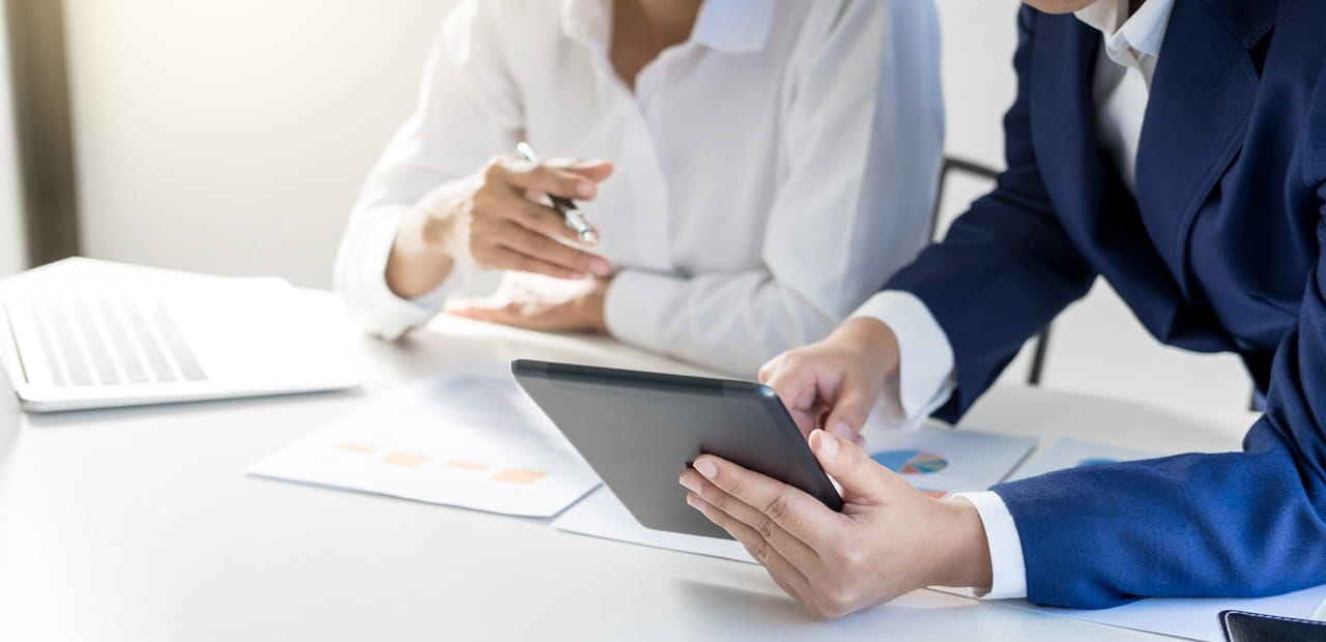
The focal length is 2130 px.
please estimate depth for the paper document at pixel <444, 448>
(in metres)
1.59 meters
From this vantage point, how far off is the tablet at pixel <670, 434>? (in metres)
1.32 meters
